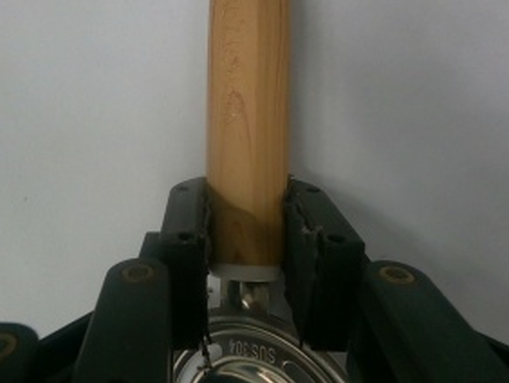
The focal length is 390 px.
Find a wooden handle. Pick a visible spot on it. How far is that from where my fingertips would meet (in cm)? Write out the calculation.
Where the fingertips would meet: at (236, 217), depth ≈ 11.2 cm
Wooden handle: at (246, 172), depth ≈ 9.1 cm
Ahead = object depth - fingertip depth = 9.1 - 11.2 = -2.1 cm
Right of the fingertips ≈ 0.1 cm
Down from the fingertips ≈ -1.2 cm
Distance = √(ahead² + right² + down²) = √((-2.1)² + 0.1² + (-1.2)²) = 2.4 cm
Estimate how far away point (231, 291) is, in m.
0.093
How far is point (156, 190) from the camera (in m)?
0.125
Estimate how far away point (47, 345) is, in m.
0.063
